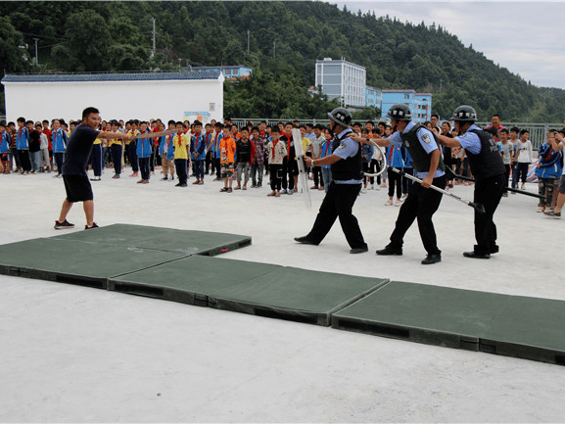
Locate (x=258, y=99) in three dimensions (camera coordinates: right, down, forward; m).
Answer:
(-2.02, -9.71, 50.80)

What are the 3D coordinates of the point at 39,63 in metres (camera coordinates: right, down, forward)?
(-26.95, -16.52, 65.84)

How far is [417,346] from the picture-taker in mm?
4349

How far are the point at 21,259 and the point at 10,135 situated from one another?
15585 millimetres

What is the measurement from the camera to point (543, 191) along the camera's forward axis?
12.7 meters

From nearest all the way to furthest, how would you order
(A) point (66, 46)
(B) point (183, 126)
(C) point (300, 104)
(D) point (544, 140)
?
(B) point (183, 126)
(D) point (544, 140)
(C) point (300, 104)
(A) point (66, 46)

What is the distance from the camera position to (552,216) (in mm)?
11307

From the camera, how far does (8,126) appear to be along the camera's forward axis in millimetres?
20404

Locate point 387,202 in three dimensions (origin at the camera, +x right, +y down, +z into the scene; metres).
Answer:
(2.31, -0.22, 12.94)

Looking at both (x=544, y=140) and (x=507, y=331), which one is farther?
(x=544, y=140)

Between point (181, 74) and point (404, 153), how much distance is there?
1935 centimetres

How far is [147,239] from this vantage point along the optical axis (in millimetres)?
7762

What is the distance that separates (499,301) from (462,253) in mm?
2690

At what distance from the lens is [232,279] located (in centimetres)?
583

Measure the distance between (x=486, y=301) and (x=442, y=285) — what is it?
2.89ft

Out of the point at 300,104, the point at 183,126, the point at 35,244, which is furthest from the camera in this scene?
the point at 300,104

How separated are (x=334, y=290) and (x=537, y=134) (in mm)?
17463

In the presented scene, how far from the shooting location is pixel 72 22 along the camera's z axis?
206 feet

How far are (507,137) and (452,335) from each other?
38.1 feet

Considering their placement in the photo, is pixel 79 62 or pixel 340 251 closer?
pixel 340 251

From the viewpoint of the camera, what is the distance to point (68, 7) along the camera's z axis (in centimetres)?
6799

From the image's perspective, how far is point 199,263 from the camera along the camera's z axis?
6.45 metres

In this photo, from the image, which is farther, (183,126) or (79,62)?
(79,62)
